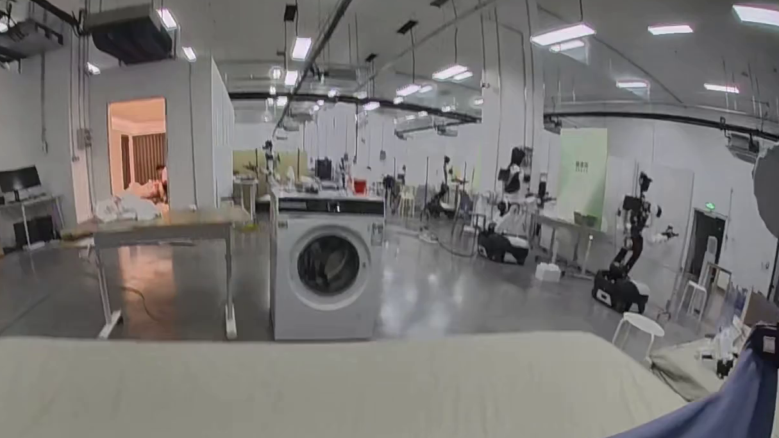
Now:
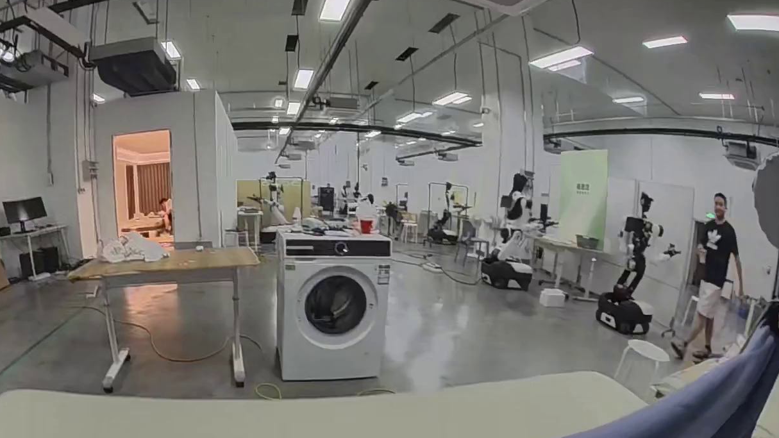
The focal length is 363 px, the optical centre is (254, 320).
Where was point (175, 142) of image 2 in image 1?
[170, 111]
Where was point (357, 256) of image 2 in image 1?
[350, 214]
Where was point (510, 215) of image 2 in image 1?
[507, 188]
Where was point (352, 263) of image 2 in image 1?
[345, 221]
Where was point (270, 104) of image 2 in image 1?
[267, 75]
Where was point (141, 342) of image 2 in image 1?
[134, 305]
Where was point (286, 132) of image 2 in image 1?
[284, 103]
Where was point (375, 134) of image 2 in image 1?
[374, 107]
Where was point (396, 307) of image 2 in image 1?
[391, 277]
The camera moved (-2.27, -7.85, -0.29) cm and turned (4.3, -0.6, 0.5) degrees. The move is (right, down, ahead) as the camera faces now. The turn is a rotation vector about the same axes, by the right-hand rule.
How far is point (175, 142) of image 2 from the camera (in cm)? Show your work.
Same point in image 1: (170, 111)
Lens distortion: too large to triangulate
Estimated depth ≈ 609.1 cm
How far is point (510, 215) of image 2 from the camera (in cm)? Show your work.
Same point in image 1: (507, 188)
Lens distortion: too large to triangulate
Estimated depth ≈ 395.2 cm
